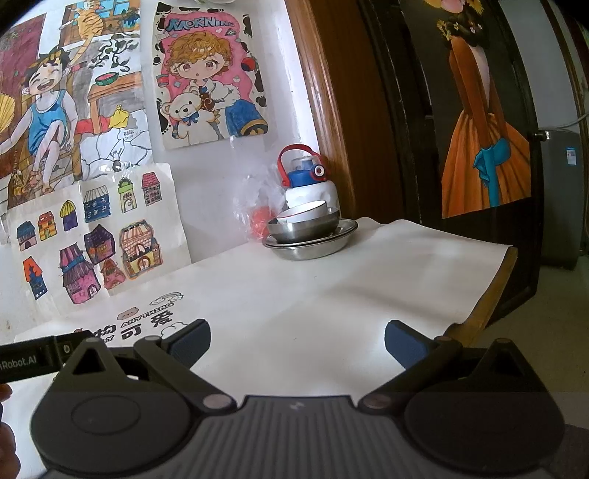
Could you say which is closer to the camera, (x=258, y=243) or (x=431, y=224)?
(x=258, y=243)

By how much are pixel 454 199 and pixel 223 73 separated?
0.760 meters

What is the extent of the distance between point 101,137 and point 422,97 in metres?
0.822

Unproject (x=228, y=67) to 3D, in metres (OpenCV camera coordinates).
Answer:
(-0.159, -0.438, 0.509)

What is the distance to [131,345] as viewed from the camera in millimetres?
271

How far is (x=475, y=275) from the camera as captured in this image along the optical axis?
0.875ft

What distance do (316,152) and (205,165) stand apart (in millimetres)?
267

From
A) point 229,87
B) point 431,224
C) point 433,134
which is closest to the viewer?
point 229,87

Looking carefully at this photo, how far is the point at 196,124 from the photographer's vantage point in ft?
1.647

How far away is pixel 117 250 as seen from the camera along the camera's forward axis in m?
0.446

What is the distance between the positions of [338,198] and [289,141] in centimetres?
20.9

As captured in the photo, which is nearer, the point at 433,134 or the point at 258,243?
the point at 258,243

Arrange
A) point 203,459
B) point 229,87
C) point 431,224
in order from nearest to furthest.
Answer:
1. point 203,459
2. point 229,87
3. point 431,224

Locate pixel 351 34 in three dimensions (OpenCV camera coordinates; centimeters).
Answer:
(14.0, -57.5, 52.5)

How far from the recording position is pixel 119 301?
0.407 m

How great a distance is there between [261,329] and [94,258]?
1.267 feet

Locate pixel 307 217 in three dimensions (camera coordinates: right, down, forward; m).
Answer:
(0.016, -0.059, 0.424)

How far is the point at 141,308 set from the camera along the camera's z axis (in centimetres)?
36.9

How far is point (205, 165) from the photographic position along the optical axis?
20.94 inches

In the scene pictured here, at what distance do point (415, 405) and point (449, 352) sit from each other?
34 millimetres

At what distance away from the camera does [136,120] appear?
422 millimetres

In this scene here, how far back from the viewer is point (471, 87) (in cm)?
65.8

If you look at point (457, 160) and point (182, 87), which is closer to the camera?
point (182, 87)
